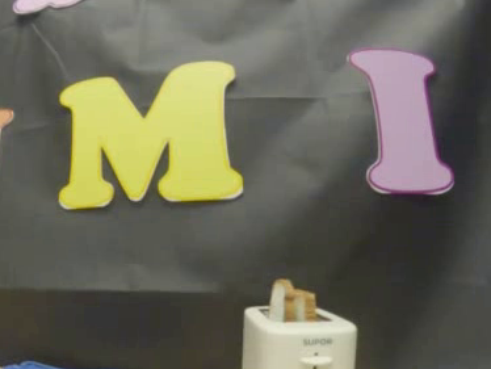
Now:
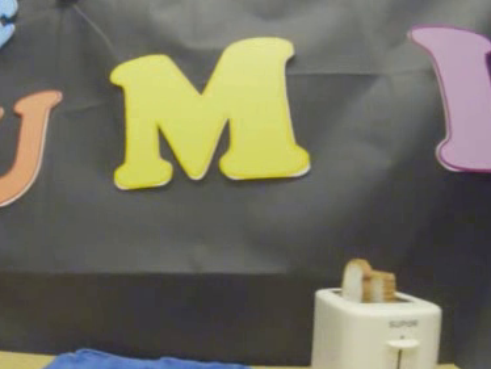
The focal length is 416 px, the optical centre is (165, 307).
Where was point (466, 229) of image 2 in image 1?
[395, 248]
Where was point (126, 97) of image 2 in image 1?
[74, 119]
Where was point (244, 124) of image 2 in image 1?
[183, 147]
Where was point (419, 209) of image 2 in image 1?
[347, 230]
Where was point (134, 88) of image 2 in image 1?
[81, 110]
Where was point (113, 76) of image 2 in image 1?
[62, 98]
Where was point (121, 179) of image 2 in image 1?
[65, 199]
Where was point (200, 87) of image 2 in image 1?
[143, 110]
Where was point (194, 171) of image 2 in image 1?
[134, 192]
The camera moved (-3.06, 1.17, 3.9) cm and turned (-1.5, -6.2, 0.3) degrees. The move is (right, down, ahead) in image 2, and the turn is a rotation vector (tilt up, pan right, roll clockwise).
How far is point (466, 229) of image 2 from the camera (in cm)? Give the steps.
In image 1: (395, 248)
Lens distortion: too large to triangulate
Depth by eye ≈ 50.8 cm
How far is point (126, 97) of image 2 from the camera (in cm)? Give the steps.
In image 1: (74, 119)
Lens distortion: too large to triangulate
Depth by eye ≈ 71.2 cm
